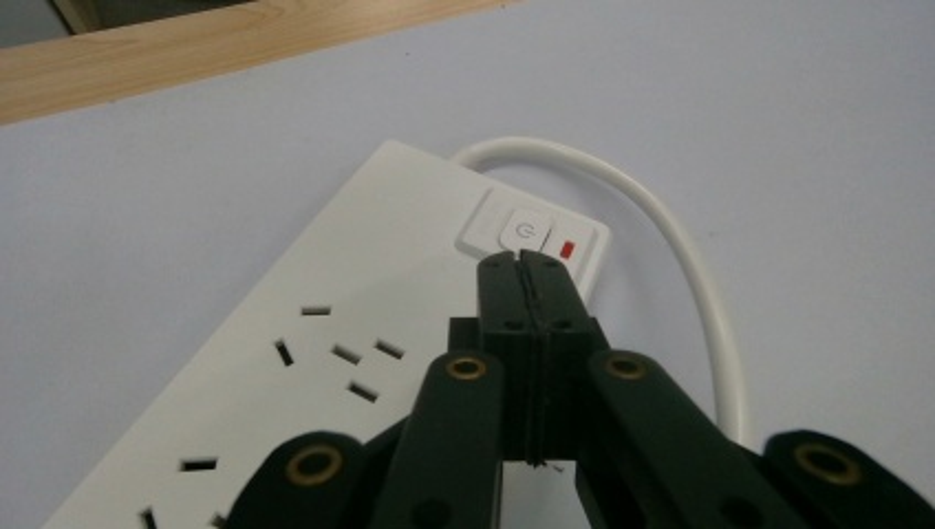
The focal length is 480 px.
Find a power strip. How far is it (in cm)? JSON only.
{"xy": [314, 360], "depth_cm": 12.2}
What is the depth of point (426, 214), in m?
0.151
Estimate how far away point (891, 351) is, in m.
0.165
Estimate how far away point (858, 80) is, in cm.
26.0
